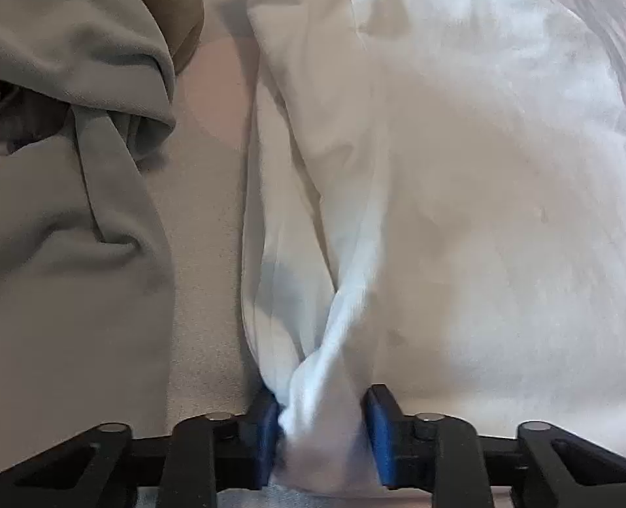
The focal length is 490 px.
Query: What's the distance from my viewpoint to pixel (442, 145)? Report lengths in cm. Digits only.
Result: 21.2
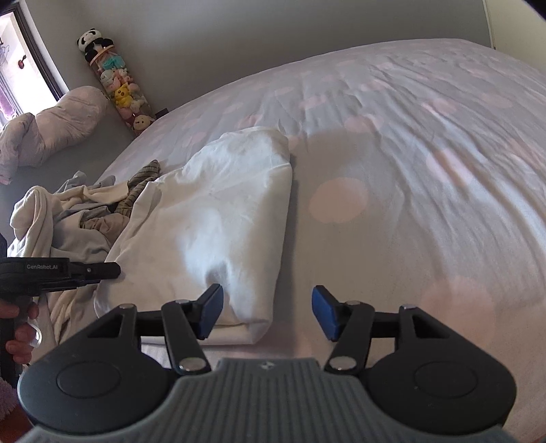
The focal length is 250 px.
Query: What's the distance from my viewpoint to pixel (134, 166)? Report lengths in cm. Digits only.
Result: 64.5
